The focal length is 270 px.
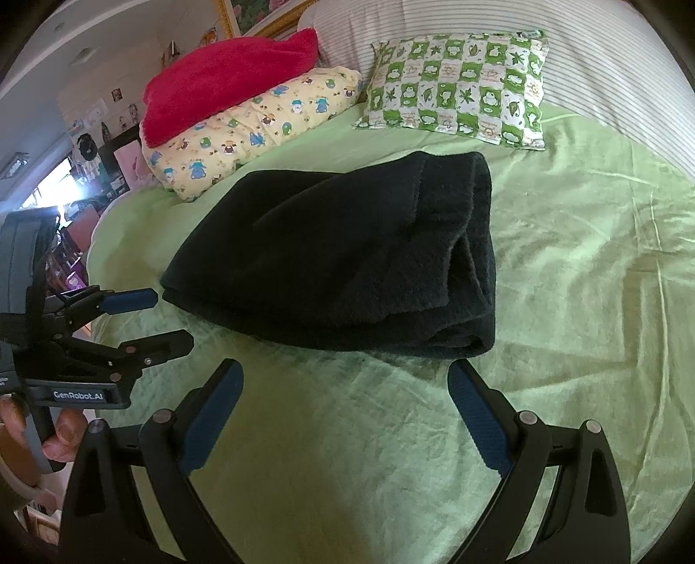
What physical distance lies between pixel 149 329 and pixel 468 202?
0.901 feet

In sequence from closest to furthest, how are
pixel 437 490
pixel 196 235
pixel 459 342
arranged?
pixel 437 490
pixel 459 342
pixel 196 235

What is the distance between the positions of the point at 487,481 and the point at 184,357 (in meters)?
0.21

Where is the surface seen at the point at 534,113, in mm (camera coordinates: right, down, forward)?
(270, -245, 247)

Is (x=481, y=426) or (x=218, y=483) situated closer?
(x=481, y=426)

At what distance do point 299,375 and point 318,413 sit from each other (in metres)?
0.03

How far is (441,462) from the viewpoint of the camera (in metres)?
0.10

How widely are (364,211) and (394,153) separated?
0.24 m

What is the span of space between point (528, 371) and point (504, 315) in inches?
1.58

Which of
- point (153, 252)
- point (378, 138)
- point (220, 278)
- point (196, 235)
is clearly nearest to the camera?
point (220, 278)

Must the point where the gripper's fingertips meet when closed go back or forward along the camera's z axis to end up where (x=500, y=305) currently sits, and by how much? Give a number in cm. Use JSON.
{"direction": "forward", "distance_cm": 2.0}

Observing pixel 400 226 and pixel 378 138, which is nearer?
pixel 400 226

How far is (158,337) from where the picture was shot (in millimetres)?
133

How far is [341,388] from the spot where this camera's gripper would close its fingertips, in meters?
0.02

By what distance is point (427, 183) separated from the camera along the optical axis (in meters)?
0.13

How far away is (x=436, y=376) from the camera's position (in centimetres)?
13.3

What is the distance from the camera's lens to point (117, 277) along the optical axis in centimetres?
29.3

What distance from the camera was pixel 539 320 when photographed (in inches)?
5.29

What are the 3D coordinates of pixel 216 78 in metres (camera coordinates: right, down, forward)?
(-0.255, -0.412, 0.363)

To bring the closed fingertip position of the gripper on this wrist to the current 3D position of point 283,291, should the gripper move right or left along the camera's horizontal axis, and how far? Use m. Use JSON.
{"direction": "left", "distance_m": 0.036}

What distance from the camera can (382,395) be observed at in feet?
0.43

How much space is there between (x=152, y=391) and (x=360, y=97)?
0.66 metres

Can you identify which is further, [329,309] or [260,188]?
[260,188]

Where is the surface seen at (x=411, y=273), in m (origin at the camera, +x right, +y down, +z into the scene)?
(0.027, -0.005, 0.108)

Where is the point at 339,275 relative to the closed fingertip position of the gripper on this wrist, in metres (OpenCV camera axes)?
(-0.004, -0.042, 0.009)

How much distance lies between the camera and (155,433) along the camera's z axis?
5.5cm

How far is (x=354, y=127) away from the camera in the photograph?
0.46 m
